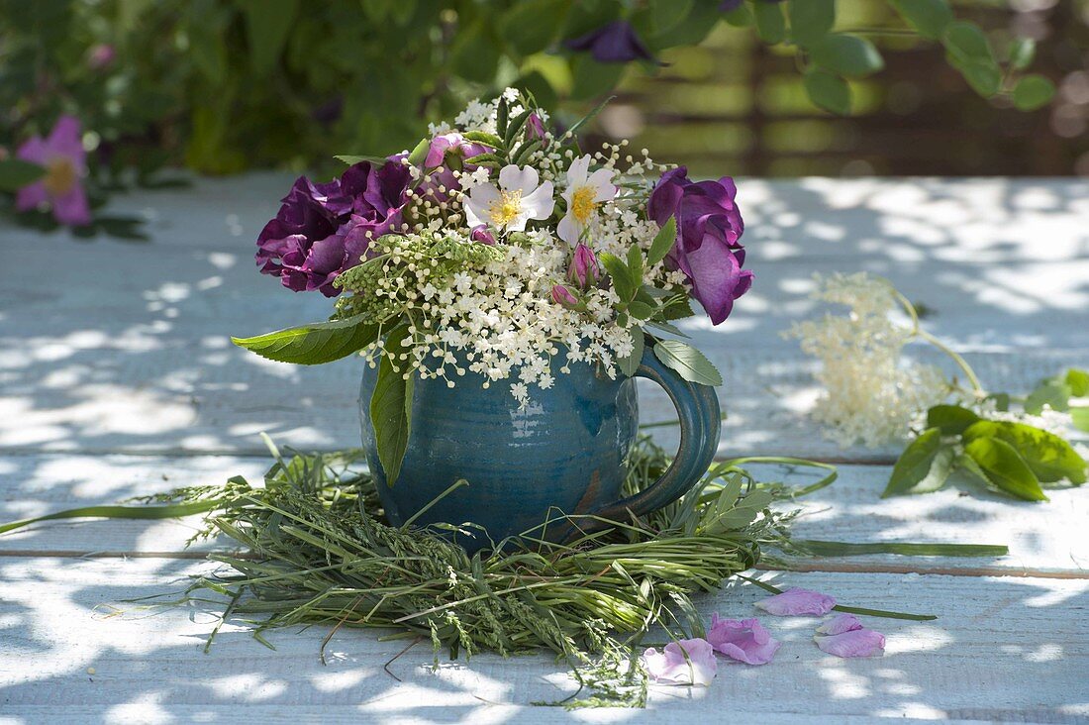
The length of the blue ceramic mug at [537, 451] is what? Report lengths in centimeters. 12.1
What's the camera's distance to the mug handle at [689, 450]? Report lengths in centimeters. 63.9
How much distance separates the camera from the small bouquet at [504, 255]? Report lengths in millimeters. 614
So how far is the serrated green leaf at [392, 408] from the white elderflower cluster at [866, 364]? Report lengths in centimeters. 27.4
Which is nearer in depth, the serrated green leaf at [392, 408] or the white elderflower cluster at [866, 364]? serrated green leaf
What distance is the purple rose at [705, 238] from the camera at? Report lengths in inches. 24.6
